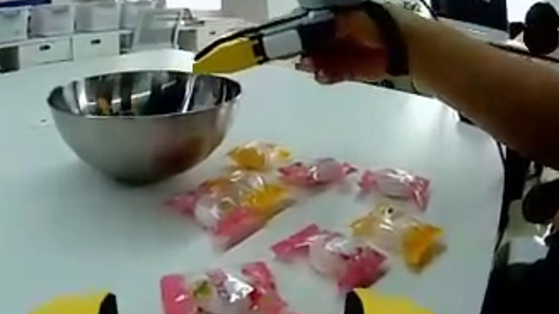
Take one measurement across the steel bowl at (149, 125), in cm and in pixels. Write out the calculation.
Physical size: about 15.5 cm
Opposite edges: (57, 127), (229, 127)
Apparent size = 229 - 57 = 172 px
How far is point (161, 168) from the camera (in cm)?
31.2
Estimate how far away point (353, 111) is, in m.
0.630
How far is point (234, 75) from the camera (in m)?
0.908
